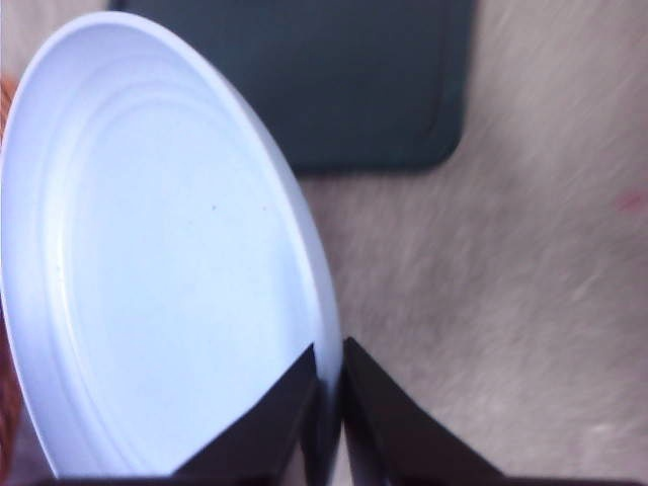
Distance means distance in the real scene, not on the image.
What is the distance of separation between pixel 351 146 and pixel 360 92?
32mm

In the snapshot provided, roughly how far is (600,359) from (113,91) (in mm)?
218

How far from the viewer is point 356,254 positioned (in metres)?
0.242

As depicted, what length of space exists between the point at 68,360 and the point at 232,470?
0.617 ft

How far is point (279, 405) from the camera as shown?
86 millimetres

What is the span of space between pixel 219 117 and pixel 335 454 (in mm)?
96

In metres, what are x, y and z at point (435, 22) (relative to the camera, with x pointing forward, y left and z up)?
(0.247, -0.055, 0.117)

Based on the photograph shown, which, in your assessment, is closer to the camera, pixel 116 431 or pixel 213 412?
pixel 213 412

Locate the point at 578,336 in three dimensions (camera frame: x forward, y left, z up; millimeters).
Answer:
(197, -105, -41)

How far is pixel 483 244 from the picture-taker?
0.219 metres

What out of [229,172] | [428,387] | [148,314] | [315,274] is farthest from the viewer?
[428,387]

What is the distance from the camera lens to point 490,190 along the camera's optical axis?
8.80 inches

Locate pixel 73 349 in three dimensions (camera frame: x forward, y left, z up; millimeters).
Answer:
(218, 123, -51)

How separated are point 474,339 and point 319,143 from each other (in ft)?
0.436

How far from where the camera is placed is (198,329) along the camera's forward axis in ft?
0.547

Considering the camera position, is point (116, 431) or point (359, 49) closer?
point (116, 431)

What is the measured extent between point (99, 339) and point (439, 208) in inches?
6.84

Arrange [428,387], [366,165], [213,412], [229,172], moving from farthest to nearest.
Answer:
1. [366,165]
2. [428,387]
3. [213,412]
4. [229,172]

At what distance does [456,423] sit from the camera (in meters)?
0.208

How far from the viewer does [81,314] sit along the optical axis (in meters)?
0.217

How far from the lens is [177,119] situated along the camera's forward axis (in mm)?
150

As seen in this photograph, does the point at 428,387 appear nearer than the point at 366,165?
Yes

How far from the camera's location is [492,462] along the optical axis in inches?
7.83
